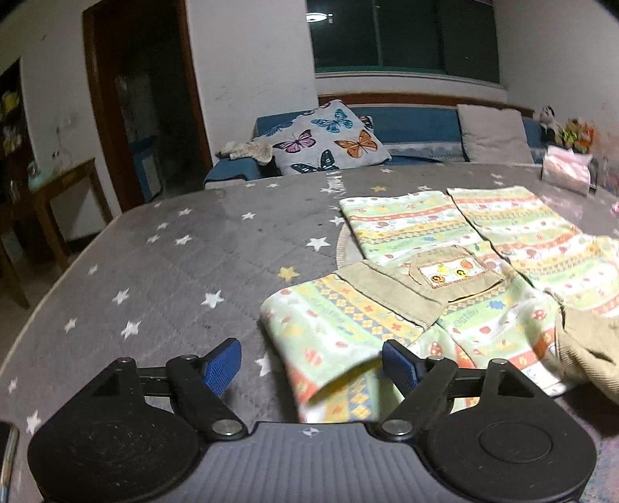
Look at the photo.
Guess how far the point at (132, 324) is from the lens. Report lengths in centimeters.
24.5 cm
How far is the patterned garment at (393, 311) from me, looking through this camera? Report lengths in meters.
0.201 m
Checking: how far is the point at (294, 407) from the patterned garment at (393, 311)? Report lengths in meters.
0.096 m
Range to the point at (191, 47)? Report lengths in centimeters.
149.9 cm
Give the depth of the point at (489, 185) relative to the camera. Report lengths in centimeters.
45.5 cm
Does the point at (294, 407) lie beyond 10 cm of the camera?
yes
